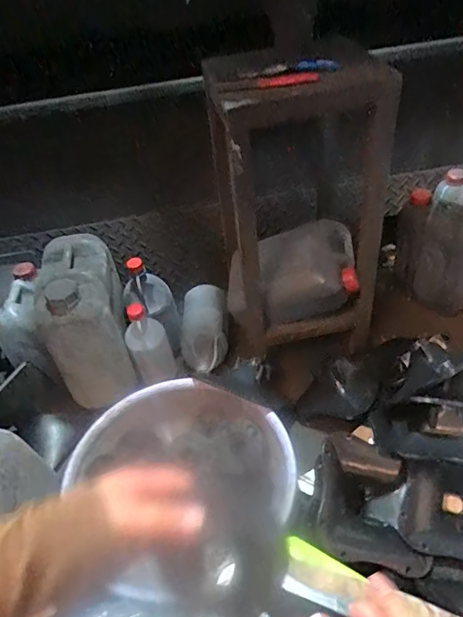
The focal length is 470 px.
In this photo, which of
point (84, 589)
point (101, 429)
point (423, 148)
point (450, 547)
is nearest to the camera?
point (84, 589)

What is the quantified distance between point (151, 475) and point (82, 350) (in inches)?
22.97

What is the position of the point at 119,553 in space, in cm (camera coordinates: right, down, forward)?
(-7.6, 16.6, 32.0)

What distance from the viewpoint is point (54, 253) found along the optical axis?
3.118ft

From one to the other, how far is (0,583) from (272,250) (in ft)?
2.553

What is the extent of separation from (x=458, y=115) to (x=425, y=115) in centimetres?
7.8

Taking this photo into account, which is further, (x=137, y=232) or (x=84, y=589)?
(x=137, y=232)

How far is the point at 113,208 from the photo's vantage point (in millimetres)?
1039

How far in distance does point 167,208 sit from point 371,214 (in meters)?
0.457

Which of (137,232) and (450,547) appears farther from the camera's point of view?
(137,232)

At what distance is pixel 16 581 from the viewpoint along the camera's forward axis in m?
0.302

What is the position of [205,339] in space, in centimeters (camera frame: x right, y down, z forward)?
(-5.9, 6.9, 106.0)

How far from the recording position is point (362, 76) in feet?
2.795

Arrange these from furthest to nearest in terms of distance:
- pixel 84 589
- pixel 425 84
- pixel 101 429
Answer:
1. pixel 425 84
2. pixel 101 429
3. pixel 84 589

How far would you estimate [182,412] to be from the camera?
935mm

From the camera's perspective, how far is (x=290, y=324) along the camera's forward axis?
93.3 cm

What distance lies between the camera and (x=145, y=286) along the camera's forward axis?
3.325ft

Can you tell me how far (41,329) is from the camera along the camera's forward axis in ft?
2.793

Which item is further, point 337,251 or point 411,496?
point 337,251

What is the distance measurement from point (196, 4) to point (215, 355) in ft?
2.153

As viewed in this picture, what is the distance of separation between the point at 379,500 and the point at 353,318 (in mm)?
359

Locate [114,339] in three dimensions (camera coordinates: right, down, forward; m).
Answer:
(-0.222, 0.058, 0.896)

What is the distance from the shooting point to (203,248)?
1195 mm
